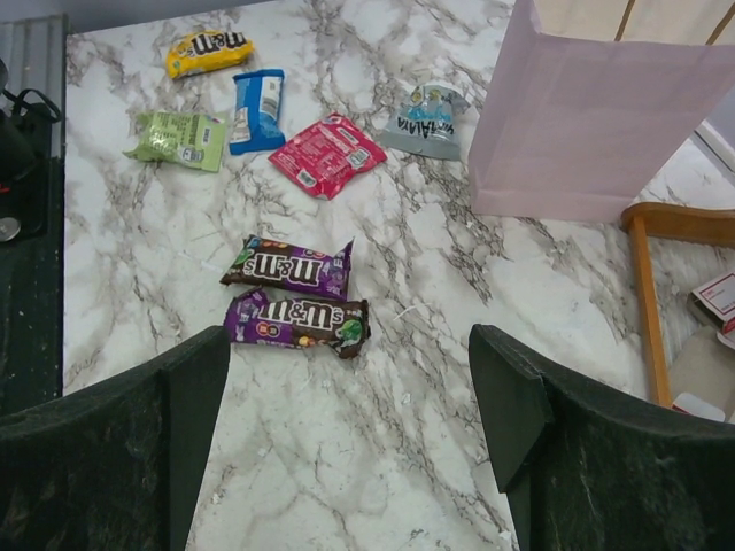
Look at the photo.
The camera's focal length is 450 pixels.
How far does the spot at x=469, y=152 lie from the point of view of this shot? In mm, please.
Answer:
518 mm
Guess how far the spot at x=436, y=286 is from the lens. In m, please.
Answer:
0.431 m
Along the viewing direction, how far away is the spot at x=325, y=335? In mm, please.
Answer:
379 mm
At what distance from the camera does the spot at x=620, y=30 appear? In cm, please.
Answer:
28.6 cm
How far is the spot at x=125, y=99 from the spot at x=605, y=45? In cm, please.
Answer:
53.2 cm
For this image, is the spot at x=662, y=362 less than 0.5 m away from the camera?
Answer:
yes
